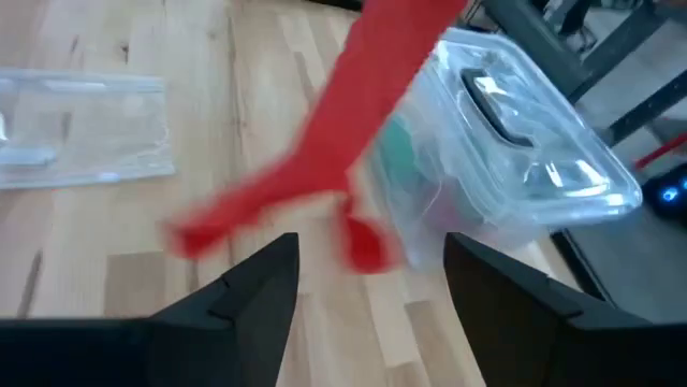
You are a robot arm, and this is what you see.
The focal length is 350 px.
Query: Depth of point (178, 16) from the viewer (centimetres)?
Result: 49 cm from the camera.
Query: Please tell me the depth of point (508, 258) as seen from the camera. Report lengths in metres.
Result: Point (508, 258) sits about 0.08 m away.
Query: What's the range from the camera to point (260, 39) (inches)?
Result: That's 21 in.
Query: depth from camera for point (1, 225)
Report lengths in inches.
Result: That's 11 in.
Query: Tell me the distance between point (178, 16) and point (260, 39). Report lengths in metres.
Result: Estimated: 0.12 m.
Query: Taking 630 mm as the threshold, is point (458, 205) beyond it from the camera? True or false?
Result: false
